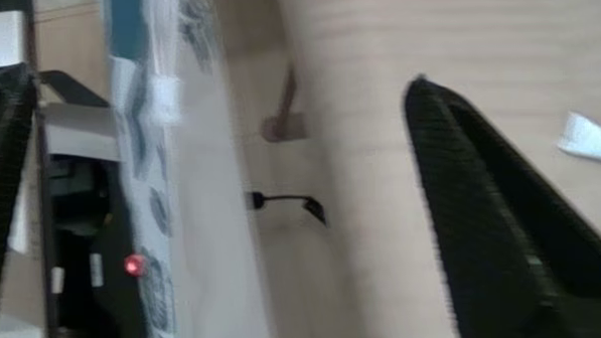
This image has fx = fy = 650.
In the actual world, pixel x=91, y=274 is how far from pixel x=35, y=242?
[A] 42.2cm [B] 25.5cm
[A] 42.2cm
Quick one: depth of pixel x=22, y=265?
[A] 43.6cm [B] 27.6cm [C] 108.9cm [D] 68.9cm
[A] 43.6cm
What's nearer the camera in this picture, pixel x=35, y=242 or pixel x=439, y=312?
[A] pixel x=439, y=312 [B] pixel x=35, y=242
[A] pixel x=439, y=312
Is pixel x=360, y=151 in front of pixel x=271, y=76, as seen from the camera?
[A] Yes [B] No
[A] Yes
